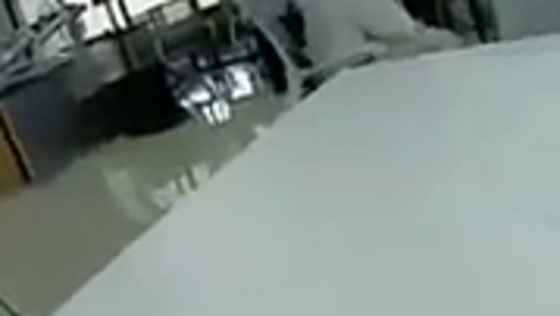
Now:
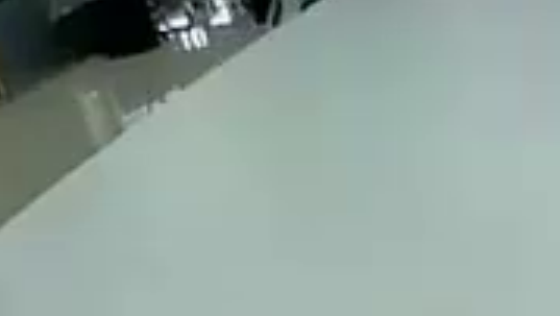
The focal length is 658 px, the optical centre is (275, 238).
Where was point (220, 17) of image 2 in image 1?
[240, 89]
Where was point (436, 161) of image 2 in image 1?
[419, 236]
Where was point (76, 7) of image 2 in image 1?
[99, 89]
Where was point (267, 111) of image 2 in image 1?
[280, 199]
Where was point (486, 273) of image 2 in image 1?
out of view
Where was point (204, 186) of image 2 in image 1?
[229, 271]
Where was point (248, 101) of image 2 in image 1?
[264, 191]
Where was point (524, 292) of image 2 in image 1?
out of view
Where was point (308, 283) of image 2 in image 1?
out of view
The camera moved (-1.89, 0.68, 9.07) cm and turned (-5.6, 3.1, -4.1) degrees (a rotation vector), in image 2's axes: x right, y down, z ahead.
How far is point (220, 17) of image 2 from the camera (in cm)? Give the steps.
Match in image 1: (240, 89)
Lens distortion: too large to triangulate
Estimated depth ≈ 394.4 cm
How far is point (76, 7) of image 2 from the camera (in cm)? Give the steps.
Match in image 1: (99, 89)
Lens distortion: too large to triangulate
Estimated depth ≈ 410.5 cm
